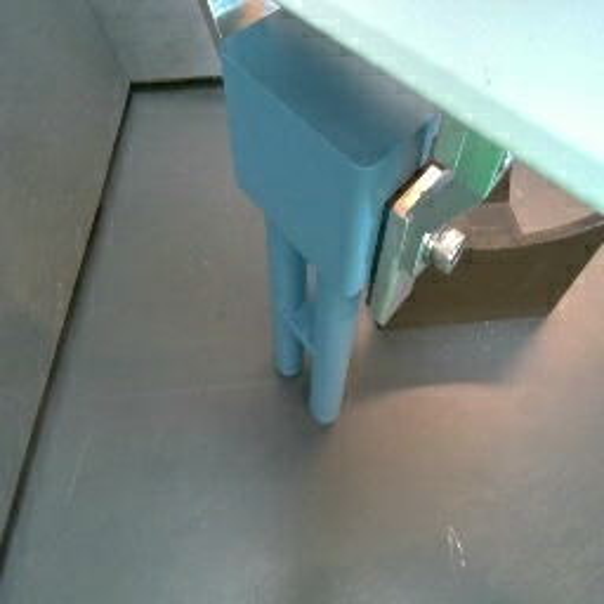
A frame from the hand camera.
Camera-to-point 362,331 range?
A) 245 mm B) 593 mm C) 381 mm
Answer: A
Depth of point 69,444 from the viewer?
A) 212 mm B) 121 mm C) 69 mm
Answer: A
distance from camera to point 178,178?
A) 792 mm B) 195 mm C) 311 mm D) 496 mm
Answer: C
